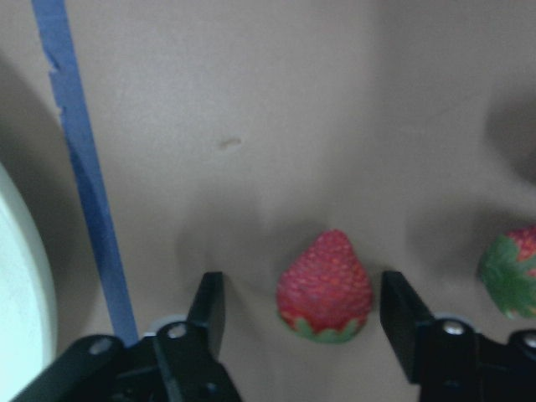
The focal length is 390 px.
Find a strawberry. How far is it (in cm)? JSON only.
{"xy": [324, 291], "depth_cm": 13.0}
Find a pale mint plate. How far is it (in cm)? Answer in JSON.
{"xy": [28, 332], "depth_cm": 13.7}
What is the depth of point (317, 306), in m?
0.130
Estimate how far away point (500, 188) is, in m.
0.133
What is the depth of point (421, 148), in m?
0.129
